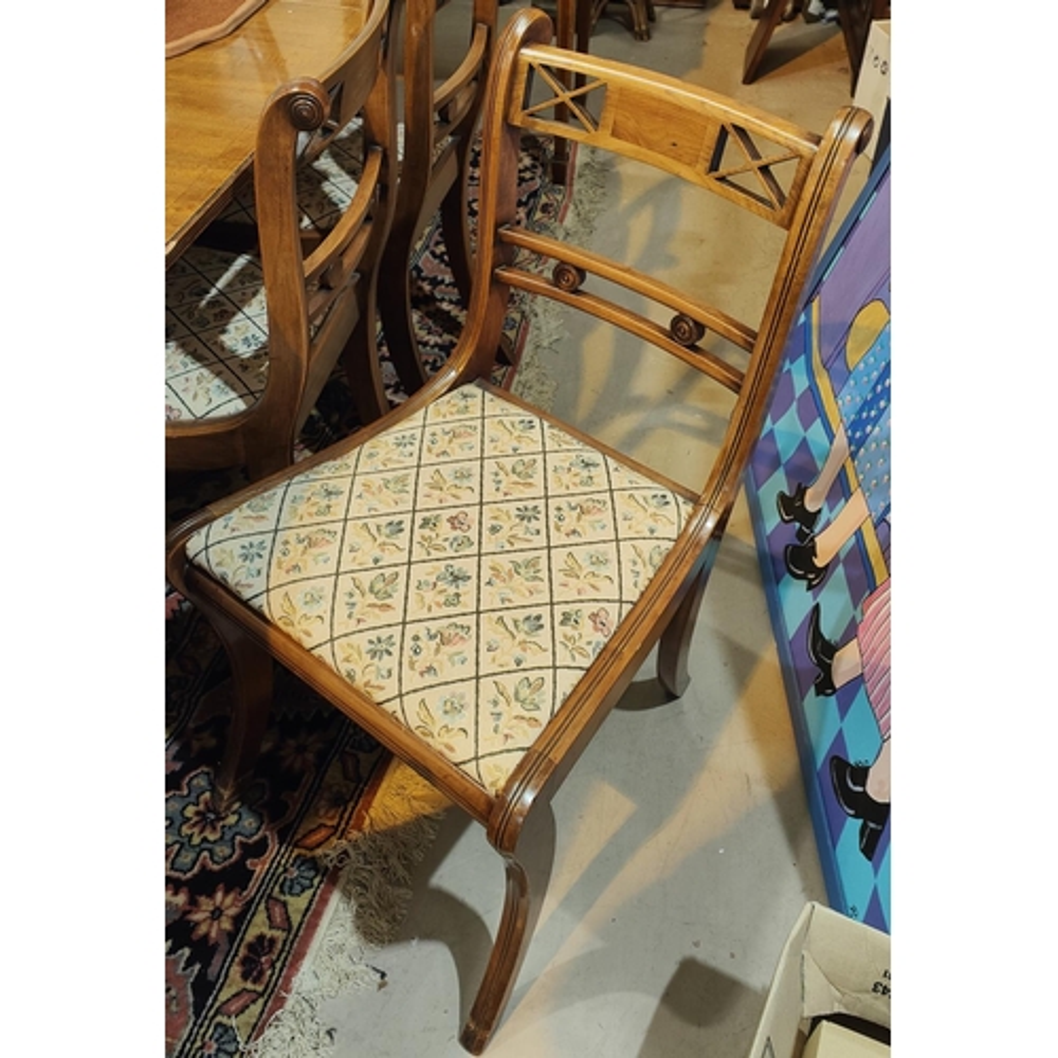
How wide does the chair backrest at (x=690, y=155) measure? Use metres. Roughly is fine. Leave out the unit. 0.50
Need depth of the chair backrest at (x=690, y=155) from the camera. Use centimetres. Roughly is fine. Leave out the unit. 125
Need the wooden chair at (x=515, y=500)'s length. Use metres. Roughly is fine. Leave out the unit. 0.95
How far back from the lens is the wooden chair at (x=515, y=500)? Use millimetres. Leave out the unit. 1368
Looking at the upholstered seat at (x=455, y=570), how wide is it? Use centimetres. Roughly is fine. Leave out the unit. 46
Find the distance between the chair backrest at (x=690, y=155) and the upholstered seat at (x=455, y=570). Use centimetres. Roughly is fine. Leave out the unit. 45
